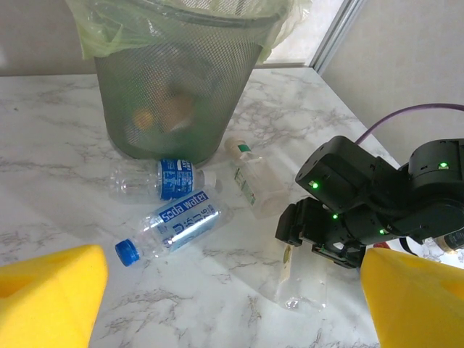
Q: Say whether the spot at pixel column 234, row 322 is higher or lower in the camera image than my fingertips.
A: Lower
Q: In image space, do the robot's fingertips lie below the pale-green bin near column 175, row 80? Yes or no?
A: Yes
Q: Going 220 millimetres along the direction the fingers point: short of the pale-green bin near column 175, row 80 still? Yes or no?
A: Yes
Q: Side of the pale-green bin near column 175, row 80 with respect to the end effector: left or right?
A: Left
